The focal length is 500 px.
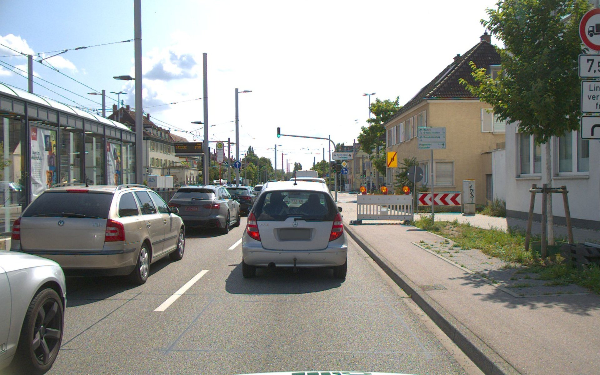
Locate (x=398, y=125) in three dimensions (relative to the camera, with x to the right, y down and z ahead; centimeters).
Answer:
(696, -418, 3732)

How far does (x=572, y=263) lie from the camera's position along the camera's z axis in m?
7.56

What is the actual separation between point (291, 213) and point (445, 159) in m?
22.3

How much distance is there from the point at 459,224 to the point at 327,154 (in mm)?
26756

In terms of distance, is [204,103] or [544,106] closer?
[544,106]

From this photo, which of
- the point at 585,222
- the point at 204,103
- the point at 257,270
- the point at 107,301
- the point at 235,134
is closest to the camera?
the point at 107,301

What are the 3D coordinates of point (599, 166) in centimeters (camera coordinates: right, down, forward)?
(817, -48, 1399)

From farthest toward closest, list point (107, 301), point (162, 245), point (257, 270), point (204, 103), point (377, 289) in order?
point (204, 103), point (162, 245), point (257, 270), point (377, 289), point (107, 301)

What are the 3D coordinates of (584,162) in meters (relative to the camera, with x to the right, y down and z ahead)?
(8.32, -0.61, 15.00)

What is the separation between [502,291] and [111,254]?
5249 mm

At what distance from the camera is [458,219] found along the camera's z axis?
1817 centimetres

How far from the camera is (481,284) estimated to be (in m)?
7.15

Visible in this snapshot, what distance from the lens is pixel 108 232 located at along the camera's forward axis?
22.5 feet

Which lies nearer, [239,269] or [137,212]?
[137,212]

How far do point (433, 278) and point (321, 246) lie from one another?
177cm

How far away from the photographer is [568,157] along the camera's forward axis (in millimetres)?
16350

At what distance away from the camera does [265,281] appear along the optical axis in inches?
317

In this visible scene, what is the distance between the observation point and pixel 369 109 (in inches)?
1819

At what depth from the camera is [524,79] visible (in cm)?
923

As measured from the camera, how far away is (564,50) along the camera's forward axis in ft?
29.5

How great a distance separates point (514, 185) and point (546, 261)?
448 inches

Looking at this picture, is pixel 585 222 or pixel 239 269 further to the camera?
pixel 585 222

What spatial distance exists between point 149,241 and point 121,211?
3.89 feet
